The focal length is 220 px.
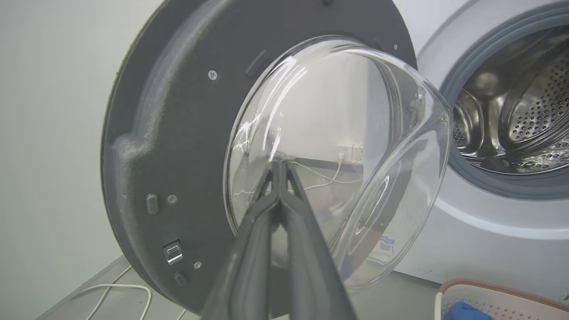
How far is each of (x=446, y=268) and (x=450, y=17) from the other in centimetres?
56.6

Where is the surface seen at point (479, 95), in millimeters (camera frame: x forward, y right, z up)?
(638, 603, 177)

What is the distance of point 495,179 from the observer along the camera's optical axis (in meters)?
0.426

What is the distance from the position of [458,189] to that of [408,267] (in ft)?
0.878

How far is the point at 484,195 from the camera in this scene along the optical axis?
1.448 feet

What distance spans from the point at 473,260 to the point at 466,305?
0.422 ft

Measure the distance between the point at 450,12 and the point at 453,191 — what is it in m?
0.358

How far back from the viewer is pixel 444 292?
16.77 inches

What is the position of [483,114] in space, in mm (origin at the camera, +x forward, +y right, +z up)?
(636, 613, 119)

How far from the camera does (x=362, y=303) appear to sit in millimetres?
572

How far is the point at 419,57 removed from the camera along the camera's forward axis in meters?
0.398

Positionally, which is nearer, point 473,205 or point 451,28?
point 451,28

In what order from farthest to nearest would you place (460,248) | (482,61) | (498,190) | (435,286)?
1. (435,286)
2. (460,248)
3. (498,190)
4. (482,61)

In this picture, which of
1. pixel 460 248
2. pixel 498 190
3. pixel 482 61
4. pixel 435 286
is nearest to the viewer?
pixel 482 61

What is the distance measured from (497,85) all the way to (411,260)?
58.7 centimetres

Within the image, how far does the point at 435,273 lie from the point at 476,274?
0.089 metres

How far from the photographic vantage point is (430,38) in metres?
0.375

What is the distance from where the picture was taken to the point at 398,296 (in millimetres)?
572

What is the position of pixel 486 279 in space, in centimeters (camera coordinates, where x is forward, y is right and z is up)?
(48.8, 48.7, -30.2)

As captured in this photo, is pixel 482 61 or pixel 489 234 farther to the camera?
pixel 489 234

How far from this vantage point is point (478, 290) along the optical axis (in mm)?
430

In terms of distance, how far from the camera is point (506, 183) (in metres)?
0.417
